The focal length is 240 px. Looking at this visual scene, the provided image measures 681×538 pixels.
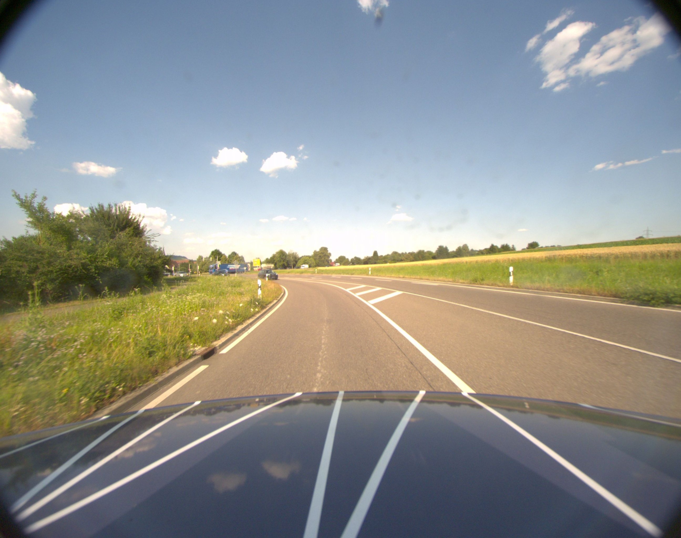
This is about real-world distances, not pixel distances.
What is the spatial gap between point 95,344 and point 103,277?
11.8 meters

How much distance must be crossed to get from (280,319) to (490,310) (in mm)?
7028

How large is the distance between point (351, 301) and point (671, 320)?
9.45 metres

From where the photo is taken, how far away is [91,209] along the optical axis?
82.6 feet

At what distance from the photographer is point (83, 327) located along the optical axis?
5.48m

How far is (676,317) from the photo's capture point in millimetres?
5862

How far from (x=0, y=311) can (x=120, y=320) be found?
7.28 metres

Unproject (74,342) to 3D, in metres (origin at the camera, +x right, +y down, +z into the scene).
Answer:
(-4.82, 1.27, 4.31)

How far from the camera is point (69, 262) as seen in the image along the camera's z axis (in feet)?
35.6

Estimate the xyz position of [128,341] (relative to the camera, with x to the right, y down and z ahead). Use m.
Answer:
(-3.80, 1.24, 4.26)

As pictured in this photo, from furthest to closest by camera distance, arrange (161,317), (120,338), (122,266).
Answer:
1. (122,266)
2. (161,317)
3. (120,338)

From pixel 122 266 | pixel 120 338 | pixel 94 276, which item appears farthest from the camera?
pixel 122 266

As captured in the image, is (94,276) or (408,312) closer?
(408,312)

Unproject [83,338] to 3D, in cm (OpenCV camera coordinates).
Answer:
(-490, 127, 453)

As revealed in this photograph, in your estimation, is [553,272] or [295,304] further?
[553,272]

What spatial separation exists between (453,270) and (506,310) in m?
14.3

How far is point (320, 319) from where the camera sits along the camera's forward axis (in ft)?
25.4

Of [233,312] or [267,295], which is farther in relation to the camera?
[267,295]

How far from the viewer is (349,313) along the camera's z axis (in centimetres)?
851

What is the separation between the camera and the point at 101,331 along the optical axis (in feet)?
17.0

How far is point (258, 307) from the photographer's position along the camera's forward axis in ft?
28.4

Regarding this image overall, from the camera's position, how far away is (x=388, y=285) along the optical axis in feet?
59.5

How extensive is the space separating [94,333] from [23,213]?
40.8 ft
